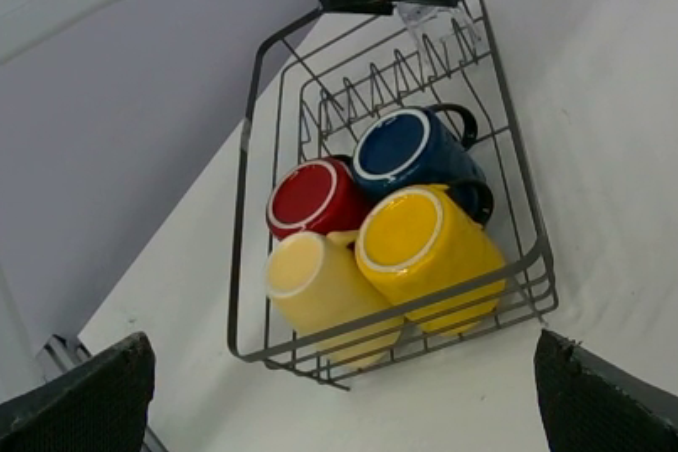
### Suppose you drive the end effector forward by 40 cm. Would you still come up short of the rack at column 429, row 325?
no

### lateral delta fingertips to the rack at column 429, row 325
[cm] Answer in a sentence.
My estimate is 6.3 cm right.

